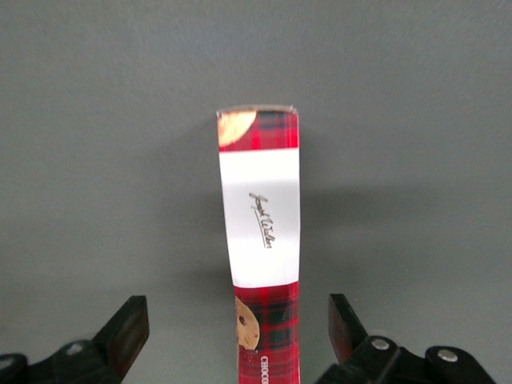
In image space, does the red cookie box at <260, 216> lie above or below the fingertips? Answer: above
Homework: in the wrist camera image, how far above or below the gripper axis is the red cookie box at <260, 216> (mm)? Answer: up by 41
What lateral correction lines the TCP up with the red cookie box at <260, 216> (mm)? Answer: right by 13
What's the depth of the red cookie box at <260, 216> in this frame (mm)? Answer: 165
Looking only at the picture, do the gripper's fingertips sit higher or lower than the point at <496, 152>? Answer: lower
